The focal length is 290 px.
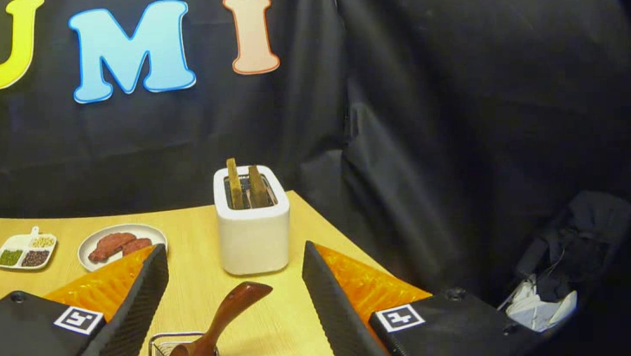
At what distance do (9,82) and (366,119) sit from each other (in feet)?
3.802

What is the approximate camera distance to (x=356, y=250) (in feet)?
1.823

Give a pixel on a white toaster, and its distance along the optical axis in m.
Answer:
(250, 230), 0.430 m

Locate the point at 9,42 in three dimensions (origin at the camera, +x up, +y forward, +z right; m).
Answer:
(0.396, 0.322, -0.823)

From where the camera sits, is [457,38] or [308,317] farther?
[457,38]

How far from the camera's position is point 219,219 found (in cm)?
42.3

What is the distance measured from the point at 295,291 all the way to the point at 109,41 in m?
0.856

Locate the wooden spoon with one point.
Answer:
(206, 342)

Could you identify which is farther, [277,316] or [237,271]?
[237,271]

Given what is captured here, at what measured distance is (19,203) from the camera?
19.48 inches

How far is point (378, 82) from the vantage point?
2.914 ft

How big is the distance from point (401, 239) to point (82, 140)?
1.039 metres

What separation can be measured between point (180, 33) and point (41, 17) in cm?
47.1

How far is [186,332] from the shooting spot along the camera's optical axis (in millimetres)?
339

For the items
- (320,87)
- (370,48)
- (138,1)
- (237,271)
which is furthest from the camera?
(320,87)

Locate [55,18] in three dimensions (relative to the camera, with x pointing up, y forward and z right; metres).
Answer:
(0.499, 0.405, -0.711)

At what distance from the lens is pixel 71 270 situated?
0.387 meters

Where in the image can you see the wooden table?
[285,352]

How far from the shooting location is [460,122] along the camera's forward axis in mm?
723

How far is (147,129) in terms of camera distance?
2.306 feet
